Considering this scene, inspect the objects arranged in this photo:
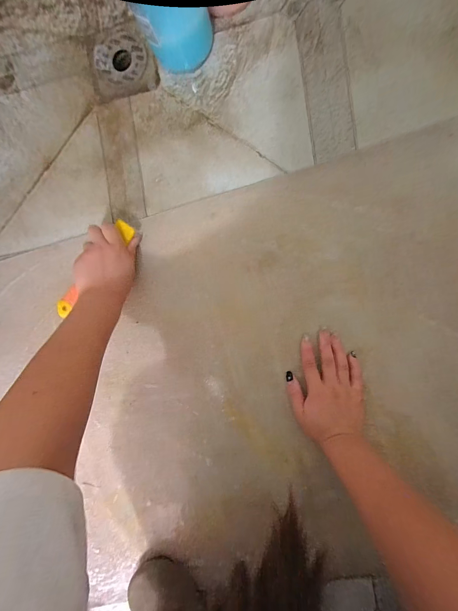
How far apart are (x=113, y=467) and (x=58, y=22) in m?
0.691

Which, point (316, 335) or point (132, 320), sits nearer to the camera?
point (316, 335)

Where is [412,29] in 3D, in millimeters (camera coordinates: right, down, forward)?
(235, -354, 356)

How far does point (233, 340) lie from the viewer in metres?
0.402

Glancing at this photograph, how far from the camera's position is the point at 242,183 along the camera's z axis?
0.390m

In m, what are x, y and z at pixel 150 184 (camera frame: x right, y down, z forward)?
(-0.117, -0.179, 0.411)

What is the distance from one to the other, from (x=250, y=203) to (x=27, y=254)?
361 mm

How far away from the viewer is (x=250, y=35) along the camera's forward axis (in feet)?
1.246

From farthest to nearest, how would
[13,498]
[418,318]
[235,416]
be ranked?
1. [235,416]
2. [418,318]
3. [13,498]

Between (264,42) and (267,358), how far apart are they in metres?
0.435

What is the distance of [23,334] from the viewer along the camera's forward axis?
44.5 centimetres

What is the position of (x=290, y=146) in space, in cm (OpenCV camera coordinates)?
(8.4, -21.7, 37.9)

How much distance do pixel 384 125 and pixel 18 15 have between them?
578 millimetres

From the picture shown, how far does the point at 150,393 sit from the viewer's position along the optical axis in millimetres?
426

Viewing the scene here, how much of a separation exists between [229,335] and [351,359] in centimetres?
16.9

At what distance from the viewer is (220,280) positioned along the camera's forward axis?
39.8cm

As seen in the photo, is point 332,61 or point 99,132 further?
point 99,132

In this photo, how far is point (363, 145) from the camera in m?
0.365

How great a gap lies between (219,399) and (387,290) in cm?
27.7

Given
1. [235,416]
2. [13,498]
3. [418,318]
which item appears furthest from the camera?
[235,416]

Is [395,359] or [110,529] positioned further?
[110,529]

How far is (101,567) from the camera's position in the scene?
1.477ft

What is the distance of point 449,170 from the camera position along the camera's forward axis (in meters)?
0.348
